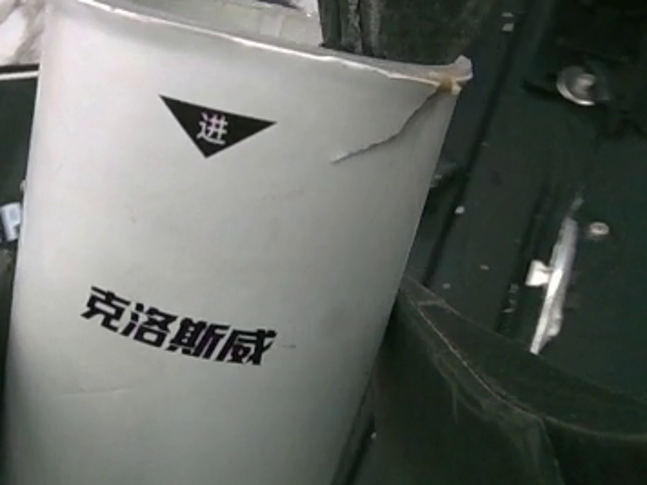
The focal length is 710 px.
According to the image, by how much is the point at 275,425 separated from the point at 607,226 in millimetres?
358

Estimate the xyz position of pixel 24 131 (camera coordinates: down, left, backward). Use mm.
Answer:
(-60, 164, -371)

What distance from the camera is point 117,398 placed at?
9.8 cm

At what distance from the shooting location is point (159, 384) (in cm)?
9.7

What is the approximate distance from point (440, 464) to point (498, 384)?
0.071 ft

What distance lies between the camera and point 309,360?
103 millimetres

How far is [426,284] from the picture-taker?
40.6 cm

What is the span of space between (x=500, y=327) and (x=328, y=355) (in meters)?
0.30

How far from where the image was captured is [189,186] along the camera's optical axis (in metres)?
0.09

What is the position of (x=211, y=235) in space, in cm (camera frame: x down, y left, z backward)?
(-0.1, 1.5, -9.2)

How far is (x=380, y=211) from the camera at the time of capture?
10.1 cm

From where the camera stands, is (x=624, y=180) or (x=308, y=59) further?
(x=624, y=180)

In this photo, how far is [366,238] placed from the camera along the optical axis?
0.10 metres

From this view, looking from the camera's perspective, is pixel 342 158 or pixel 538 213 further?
pixel 538 213

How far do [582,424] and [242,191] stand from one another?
0.149ft

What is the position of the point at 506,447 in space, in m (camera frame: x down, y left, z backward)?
(0.021, -0.019, -0.080)

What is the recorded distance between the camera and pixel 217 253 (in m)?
0.09

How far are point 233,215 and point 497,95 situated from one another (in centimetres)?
39.8

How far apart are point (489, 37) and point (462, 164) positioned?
10.3 centimetres

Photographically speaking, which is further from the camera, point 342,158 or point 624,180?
point 624,180

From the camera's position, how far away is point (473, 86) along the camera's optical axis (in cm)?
46.3
